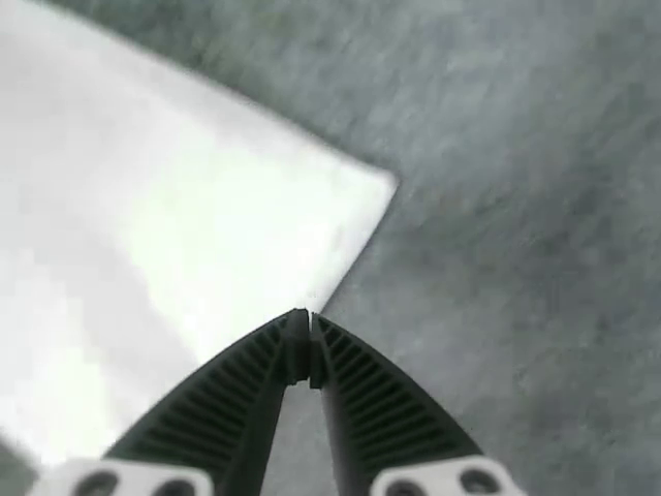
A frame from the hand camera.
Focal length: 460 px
Prompt: What's the range from the camera to pixel (571, 80)?
Response: 16.2 cm

Prompt: Which is farther from the spot the photo was taken from, pixel (378, 190) or pixel (525, 424)?
Response: Pixel (525, 424)

Prompt: camera to pixel (642, 145) distance pls
Response: 16.7 cm

